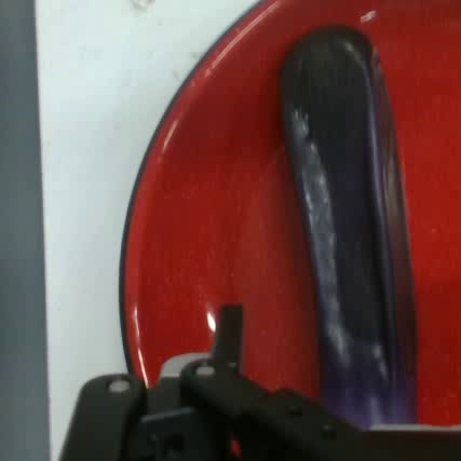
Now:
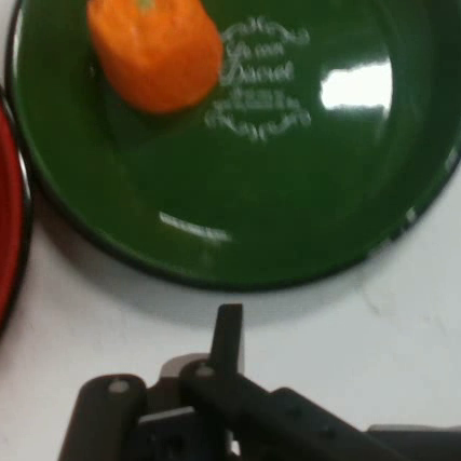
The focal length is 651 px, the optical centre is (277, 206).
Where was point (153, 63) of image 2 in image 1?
out of view
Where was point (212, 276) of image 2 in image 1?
out of view
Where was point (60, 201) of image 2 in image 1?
out of view
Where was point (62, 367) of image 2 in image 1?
out of view
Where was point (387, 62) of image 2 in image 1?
out of view
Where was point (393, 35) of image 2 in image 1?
out of view
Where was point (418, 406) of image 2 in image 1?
out of view
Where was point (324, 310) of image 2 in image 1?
out of view
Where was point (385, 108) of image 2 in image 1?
out of view
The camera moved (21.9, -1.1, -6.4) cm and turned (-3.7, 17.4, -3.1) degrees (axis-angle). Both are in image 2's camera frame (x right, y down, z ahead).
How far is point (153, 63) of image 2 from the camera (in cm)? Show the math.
Same point in image 1: out of view, so can't triangulate
Estimated depth ≈ 28.9 cm
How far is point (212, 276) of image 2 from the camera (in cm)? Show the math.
Same point in image 1: out of view, so can't triangulate
Estimated depth ≈ 28.7 cm
